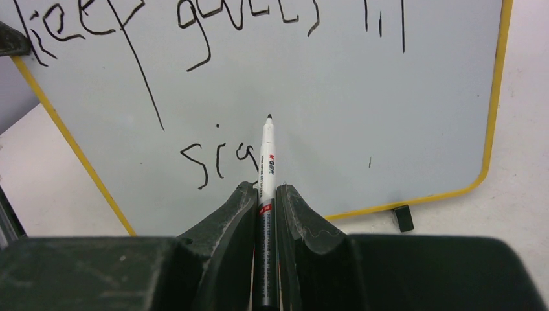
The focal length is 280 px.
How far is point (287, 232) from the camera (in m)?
0.082
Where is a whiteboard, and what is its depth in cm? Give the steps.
Position in the image: (160, 77)
Endpoints: (52, 117), (494, 117)
Apparent size = 494 - 52 = 442 px
Actual size ≈ 36.2 cm
Distance from the camera = focal length * actual size / apparent size = 280 * 36.2 / 442 = 22.9 cm
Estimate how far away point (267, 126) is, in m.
0.186
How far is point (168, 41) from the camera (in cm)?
20.0
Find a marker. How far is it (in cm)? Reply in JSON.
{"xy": [265, 255], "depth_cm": 10.8}
